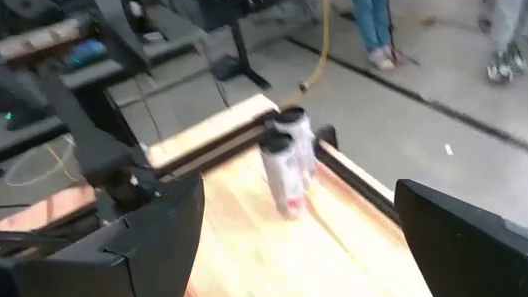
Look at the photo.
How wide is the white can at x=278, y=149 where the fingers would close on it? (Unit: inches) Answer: 2.1 inches
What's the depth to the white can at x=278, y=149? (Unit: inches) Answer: 19.2 inches
